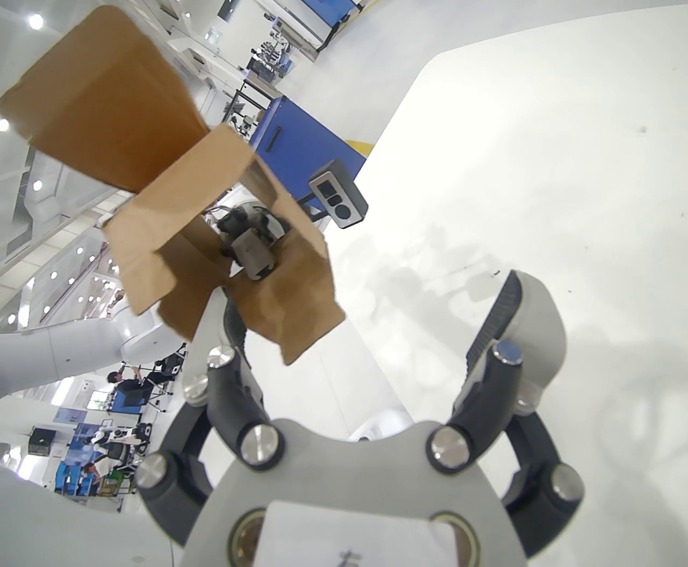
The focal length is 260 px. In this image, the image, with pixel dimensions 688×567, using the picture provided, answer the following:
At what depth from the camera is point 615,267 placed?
0.759 feet

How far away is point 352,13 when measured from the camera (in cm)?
466.0

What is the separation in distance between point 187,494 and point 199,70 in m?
7.71

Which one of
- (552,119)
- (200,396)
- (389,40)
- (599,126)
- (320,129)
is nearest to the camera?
(200,396)

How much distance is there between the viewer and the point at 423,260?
406 mm

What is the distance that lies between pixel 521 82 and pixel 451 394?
471 mm

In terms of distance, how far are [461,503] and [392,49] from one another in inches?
145.67

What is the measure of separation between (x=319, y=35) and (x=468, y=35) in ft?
16.00

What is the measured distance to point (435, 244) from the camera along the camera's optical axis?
1.315 feet

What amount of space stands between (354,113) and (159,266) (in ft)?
10.85

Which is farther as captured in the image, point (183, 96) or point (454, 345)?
point (454, 345)

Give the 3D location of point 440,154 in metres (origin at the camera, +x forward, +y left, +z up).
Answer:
(0.466, -0.163, 0.218)

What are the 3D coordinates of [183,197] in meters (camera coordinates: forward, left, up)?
(0.114, 0.077, 0.035)

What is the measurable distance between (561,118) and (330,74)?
514.8 centimetres

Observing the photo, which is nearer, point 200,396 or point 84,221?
point 200,396

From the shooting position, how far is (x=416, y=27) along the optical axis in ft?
8.16

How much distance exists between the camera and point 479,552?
4.3cm

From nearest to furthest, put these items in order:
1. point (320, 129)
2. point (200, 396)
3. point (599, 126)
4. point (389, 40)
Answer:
point (200, 396), point (599, 126), point (320, 129), point (389, 40)

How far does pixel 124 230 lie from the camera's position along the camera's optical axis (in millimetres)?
114

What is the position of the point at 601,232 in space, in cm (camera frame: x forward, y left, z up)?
(24.8, -24.8, 4.2)

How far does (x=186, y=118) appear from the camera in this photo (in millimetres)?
149

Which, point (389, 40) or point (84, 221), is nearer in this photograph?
point (389, 40)

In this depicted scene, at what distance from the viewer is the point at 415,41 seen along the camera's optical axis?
2.40 m
